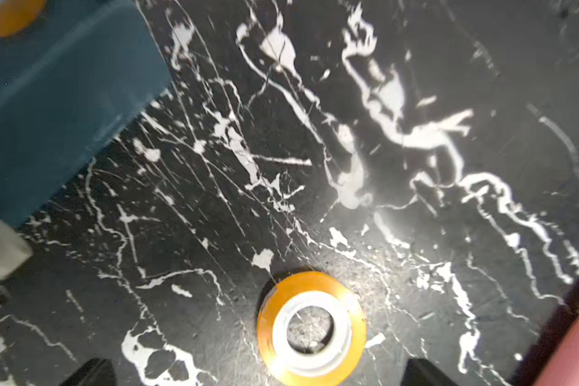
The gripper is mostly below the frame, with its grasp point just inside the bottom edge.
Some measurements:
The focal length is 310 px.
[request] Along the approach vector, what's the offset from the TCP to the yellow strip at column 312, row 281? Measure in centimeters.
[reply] 5.7 cm.
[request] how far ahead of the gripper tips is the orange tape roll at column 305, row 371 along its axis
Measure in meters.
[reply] 0.038 m.
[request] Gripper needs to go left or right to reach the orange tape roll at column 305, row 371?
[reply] Right.
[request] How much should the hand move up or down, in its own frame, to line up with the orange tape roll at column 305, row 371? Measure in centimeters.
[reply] 5.1 cm down.
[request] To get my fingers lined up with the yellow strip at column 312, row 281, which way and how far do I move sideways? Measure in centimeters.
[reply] 2.5 cm right.
